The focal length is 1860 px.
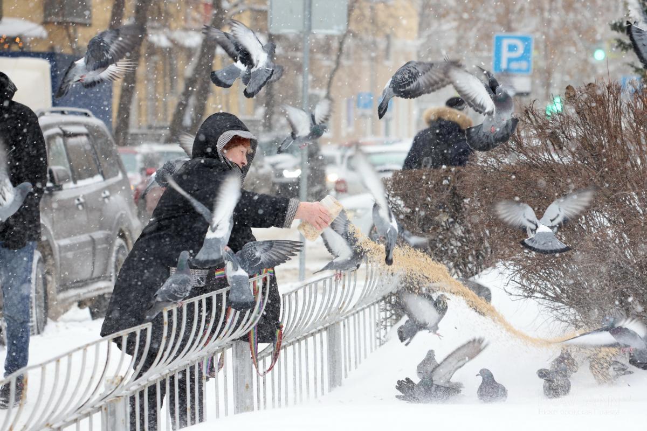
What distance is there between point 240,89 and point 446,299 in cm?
5524

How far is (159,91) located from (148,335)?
219ft

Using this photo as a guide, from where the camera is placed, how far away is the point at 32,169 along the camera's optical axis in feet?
34.7

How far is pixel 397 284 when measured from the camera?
42.6 ft

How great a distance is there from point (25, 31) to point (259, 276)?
24.7m

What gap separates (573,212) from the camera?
10.4 meters

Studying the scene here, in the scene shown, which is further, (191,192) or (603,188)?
(603,188)

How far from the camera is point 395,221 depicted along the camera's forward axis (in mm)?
10453

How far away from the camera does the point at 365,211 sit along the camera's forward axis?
2825 centimetres

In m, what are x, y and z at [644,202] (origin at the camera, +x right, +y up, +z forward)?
(1.79, 0.07, 10.37)

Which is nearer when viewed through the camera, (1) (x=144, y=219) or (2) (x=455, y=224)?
(2) (x=455, y=224)

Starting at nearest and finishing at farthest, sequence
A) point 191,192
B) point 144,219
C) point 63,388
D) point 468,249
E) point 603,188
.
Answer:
point 63,388 → point 191,192 → point 603,188 → point 468,249 → point 144,219

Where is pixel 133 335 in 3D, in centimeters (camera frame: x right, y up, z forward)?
(-82, -51, 798)

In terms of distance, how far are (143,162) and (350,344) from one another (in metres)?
27.8

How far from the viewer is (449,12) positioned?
63594 millimetres

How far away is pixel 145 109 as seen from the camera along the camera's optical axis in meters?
73.4

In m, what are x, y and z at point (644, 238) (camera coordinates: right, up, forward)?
(1.78, -0.13, 10.35)

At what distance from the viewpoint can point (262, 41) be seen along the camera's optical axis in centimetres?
1106

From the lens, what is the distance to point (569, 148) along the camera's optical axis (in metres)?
10.9

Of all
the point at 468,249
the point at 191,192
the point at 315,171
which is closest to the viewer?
the point at 191,192

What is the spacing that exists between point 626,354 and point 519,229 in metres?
0.95

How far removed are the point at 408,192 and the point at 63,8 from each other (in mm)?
25677
